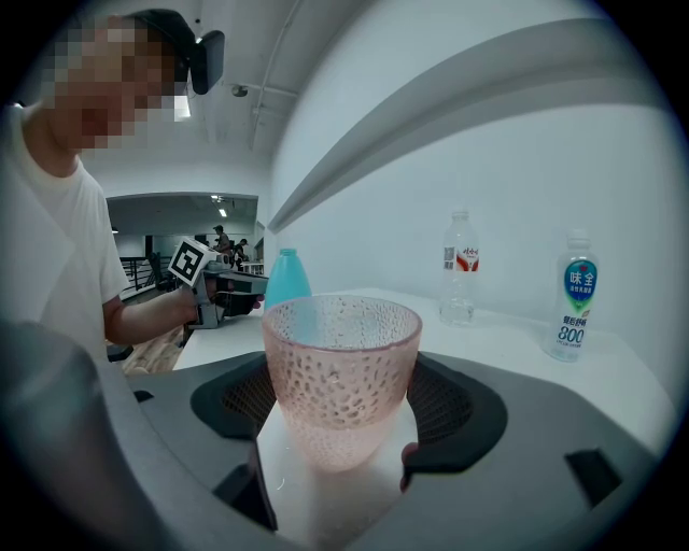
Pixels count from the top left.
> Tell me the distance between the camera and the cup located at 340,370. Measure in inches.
2.0 inches
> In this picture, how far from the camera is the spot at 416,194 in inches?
21.9 inches
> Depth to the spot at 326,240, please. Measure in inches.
48.1 inches
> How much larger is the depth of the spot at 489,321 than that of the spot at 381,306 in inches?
6.8 inches
